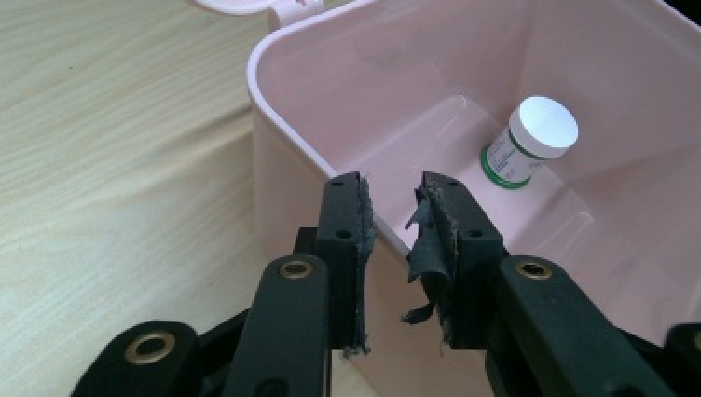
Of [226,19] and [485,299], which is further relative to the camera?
[226,19]

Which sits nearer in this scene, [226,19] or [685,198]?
[685,198]

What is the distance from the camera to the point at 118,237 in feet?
0.71

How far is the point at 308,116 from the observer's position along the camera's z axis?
18.7 centimetres

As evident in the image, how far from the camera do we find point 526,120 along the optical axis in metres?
0.24

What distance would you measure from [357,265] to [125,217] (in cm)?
19.0

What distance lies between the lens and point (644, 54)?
0.718ft

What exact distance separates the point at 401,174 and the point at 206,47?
0.555 ft

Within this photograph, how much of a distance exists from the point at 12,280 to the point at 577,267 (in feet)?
1.05

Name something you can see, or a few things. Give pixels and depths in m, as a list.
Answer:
- bottle [530,142]: 0.241 m
- box [301,151]: 0.098 m

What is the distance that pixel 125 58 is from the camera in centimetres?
27.3

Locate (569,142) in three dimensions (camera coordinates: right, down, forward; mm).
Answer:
(131, -34, 238)

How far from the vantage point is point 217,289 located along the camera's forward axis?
21.4cm

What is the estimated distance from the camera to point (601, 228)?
28.0 cm

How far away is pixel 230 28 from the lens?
1.008 ft

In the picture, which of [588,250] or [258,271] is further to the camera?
[588,250]

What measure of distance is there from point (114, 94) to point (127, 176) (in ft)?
0.21

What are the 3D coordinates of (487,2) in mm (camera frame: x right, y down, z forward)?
(80, -114, 230)
